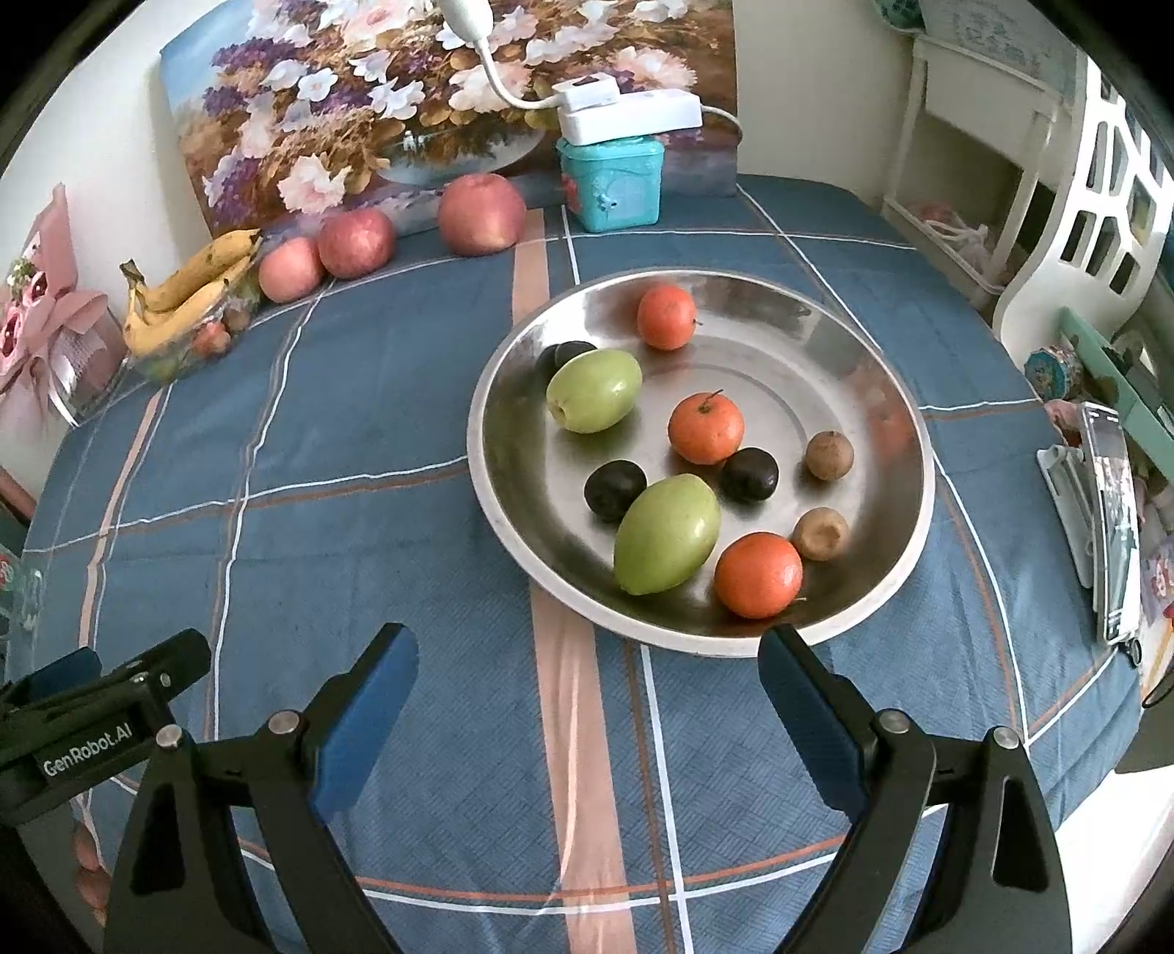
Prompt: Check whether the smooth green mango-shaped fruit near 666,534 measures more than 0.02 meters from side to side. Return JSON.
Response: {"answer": true}

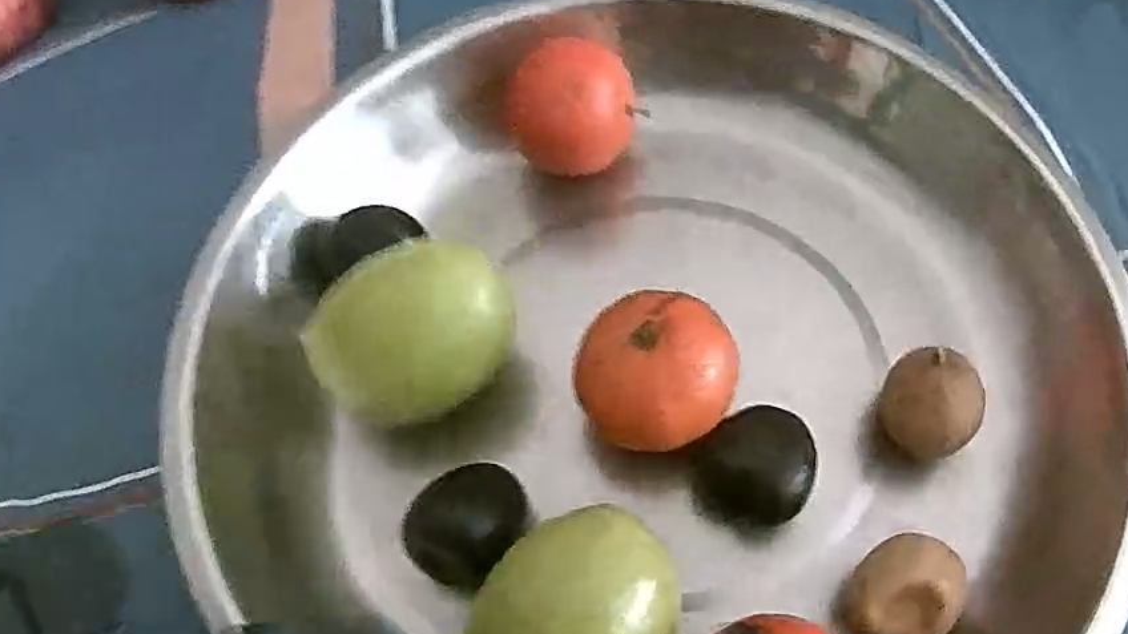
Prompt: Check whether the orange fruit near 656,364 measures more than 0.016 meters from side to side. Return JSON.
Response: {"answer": true}

